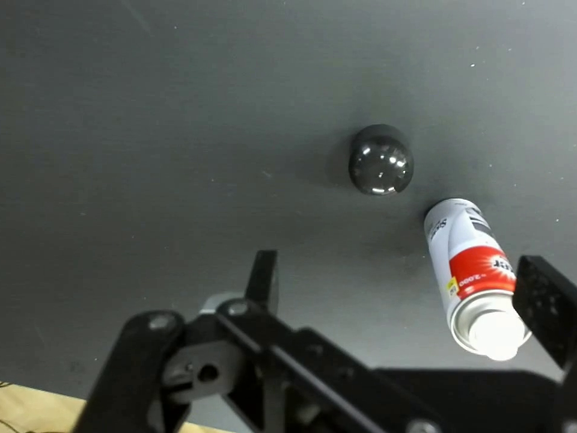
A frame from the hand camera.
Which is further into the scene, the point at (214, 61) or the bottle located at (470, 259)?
The point at (214, 61)
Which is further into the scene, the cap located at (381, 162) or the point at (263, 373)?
The cap located at (381, 162)
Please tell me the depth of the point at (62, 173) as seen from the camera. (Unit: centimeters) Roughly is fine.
44 cm
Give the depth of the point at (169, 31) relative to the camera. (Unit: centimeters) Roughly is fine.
36 cm
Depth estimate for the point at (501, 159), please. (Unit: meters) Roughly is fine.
0.36 m
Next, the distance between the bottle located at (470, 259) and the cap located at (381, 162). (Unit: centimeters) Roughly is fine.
10 cm
